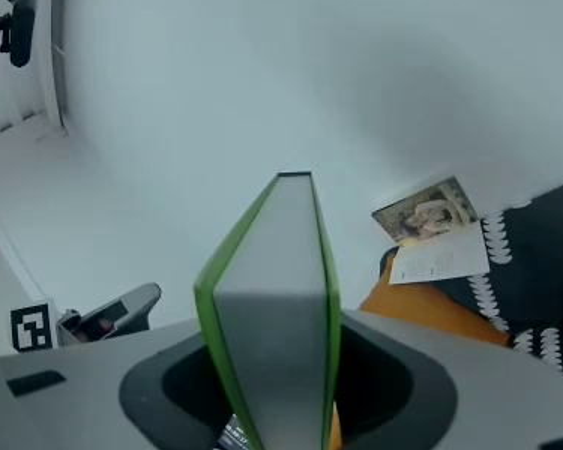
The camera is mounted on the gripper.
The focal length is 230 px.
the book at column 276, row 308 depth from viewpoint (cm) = 7.1
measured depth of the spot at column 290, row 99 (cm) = 48.6
